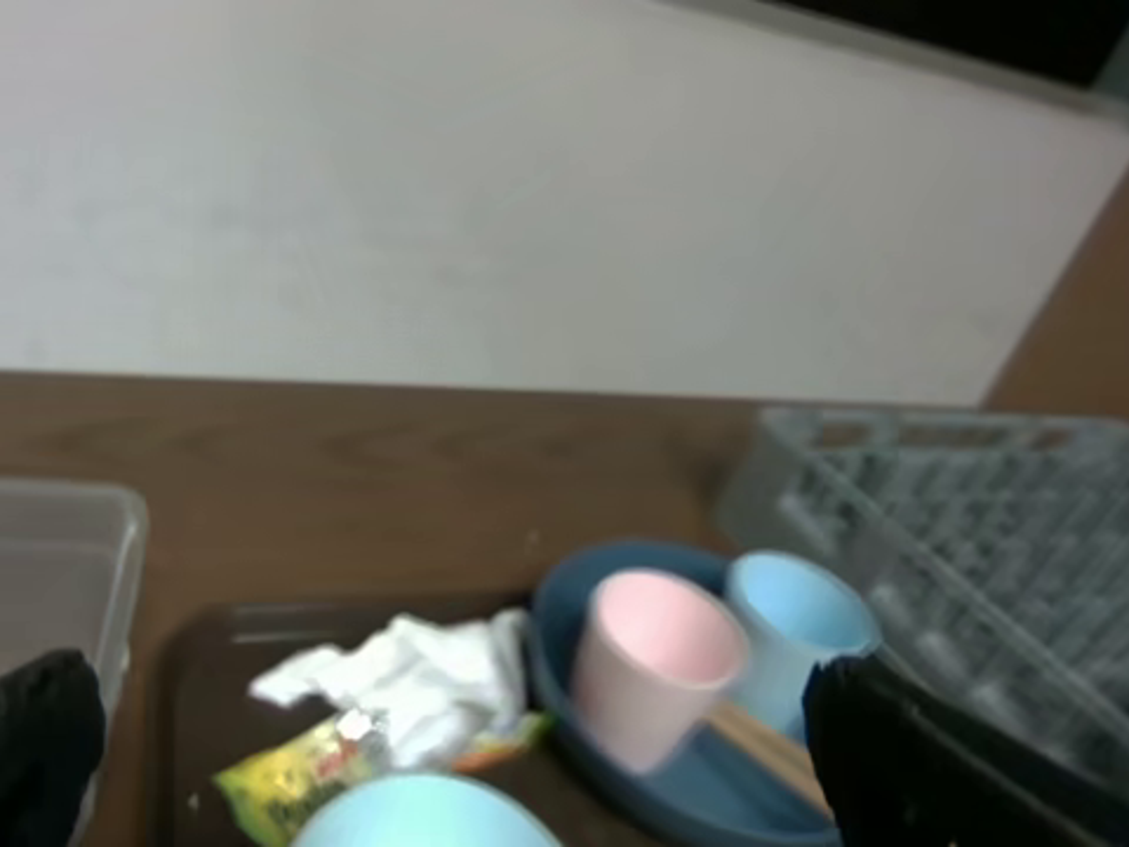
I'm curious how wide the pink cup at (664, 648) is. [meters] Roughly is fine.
Approx. 0.09 meters
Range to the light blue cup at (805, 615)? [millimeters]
Approx. 434 millimeters
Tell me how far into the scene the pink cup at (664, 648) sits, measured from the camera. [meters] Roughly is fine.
Approx. 0.40 meters
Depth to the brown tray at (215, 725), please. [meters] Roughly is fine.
Approx. 0.37 meters
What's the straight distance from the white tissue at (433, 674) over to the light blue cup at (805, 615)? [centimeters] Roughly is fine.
Approx. 21 centimeters
